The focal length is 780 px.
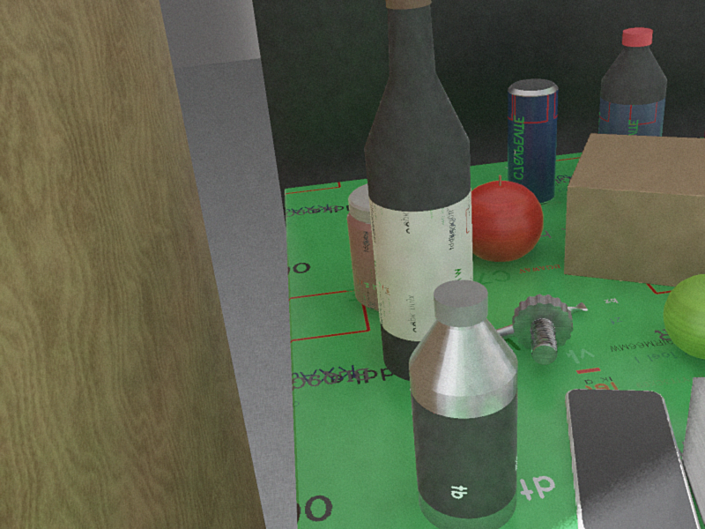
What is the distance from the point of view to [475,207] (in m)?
0.75

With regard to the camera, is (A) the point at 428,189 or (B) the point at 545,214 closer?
(A) the point at 428,189

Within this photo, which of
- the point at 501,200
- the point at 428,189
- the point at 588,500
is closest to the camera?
the point at 588,500

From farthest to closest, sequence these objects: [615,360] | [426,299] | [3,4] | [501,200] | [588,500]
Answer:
[501,200] → [615,360] → [426,299] → [588,500] → [3,4]

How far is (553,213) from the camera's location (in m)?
0.87

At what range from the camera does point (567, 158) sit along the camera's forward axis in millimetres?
1006

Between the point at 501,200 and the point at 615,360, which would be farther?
the point at 501,200

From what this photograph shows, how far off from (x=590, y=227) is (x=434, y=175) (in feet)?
0.80

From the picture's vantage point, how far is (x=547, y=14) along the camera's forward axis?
1026 mm

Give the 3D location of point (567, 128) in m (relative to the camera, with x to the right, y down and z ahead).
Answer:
(0.302, -0.192, 1.103)

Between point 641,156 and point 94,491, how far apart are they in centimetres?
57.0

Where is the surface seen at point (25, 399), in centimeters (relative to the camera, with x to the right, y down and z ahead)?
(-15.6, 6.5, 37.3)

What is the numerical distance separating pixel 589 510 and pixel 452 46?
2.315ft

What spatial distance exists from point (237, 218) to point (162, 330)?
2144 millimetres

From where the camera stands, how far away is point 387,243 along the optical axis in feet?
1.89

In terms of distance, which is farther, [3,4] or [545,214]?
[545,214]

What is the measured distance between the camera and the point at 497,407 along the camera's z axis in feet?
1.45

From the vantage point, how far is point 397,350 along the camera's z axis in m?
0.62

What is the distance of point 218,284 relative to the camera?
2393mm

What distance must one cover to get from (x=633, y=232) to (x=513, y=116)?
0.21m

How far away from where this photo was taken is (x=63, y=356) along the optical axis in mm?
433

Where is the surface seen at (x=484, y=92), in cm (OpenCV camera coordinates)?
(18.0, -23.5, 106.7)

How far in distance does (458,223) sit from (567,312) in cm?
12.9
